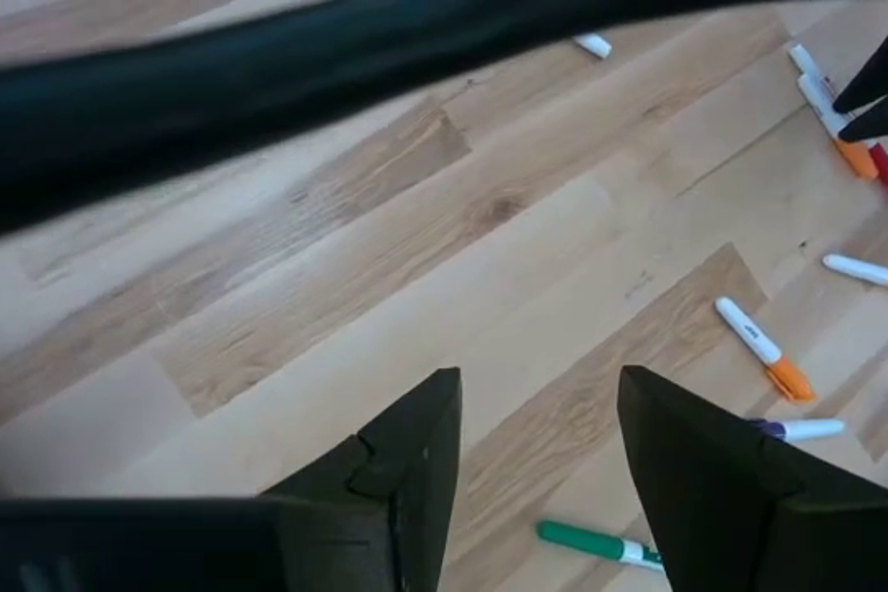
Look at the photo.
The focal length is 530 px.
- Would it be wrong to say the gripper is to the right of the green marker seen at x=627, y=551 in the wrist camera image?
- yes
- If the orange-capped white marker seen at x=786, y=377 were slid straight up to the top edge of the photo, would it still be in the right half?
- yes
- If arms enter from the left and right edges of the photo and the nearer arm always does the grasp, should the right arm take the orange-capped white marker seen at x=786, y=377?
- yes
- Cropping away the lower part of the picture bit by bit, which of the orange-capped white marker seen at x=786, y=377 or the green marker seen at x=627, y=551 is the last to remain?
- the orange-capped white marker
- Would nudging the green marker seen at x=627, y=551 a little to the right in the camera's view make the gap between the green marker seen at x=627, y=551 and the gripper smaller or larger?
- larger
